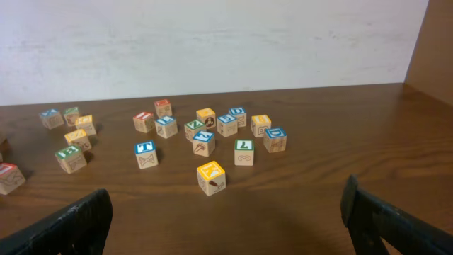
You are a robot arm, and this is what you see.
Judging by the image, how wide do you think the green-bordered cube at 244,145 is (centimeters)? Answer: 2.9 cm
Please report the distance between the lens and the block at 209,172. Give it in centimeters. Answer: 31.1 cm
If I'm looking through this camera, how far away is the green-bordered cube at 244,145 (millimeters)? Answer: 359 mm
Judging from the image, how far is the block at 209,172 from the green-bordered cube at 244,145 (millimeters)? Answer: 77 mm
